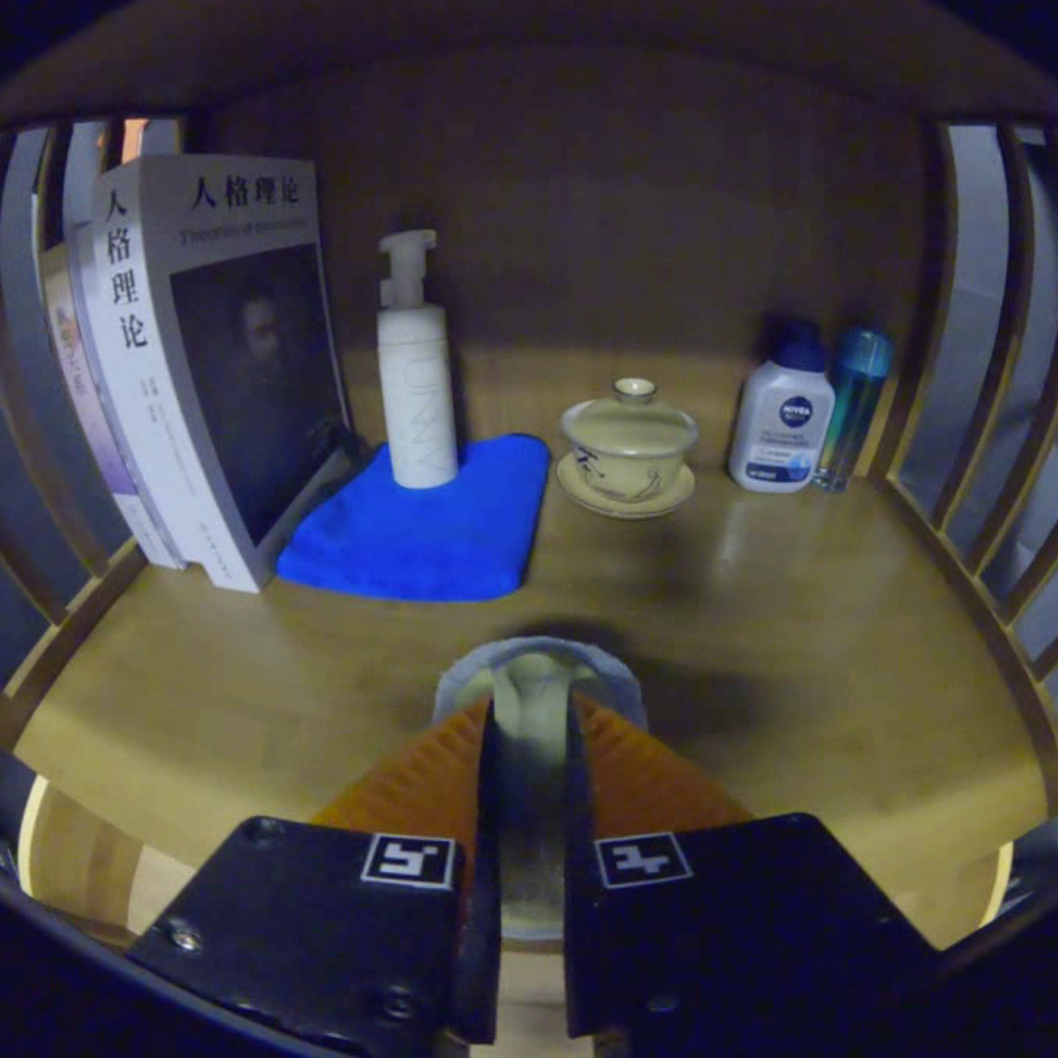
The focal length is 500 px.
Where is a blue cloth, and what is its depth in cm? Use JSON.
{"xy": [431, 536], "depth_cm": 24.8}
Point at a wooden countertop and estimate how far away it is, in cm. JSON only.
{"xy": [805, 637], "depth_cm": 21.0}
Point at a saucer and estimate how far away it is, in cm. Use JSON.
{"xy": [643, 509], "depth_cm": 28.3}
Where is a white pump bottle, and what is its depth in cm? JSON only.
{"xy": [417, 364], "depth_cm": 28.1}
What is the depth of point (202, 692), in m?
0.177
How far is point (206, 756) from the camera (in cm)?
14.8
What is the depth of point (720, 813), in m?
0.074
